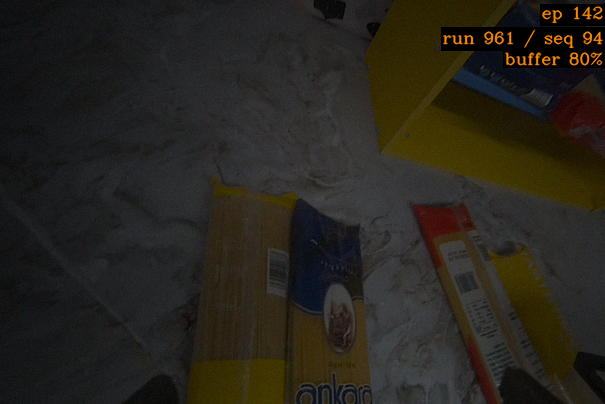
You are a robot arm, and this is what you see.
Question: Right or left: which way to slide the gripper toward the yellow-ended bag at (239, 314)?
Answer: left

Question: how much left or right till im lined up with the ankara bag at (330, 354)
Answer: 0.007 metres left

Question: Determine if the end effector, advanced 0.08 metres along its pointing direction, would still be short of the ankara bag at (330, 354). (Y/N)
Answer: Y

